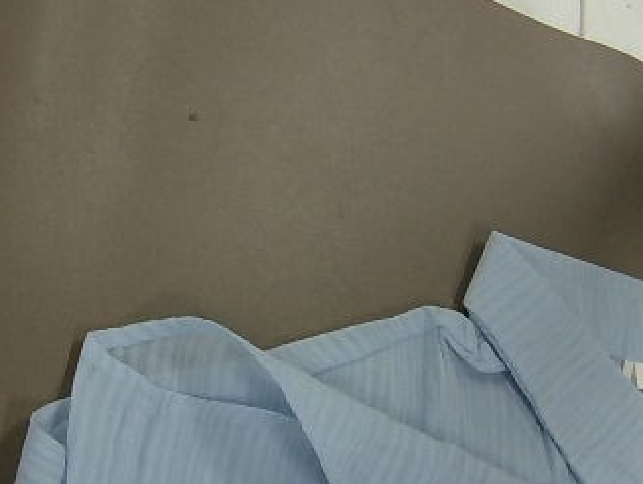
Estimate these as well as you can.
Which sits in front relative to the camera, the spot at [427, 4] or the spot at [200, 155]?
spot at [200, 155]

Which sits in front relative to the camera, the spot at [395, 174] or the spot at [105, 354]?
spot at [105, 354]

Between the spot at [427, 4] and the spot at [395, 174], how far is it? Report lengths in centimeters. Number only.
8.9

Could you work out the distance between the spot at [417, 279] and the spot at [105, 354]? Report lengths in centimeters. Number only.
13.6

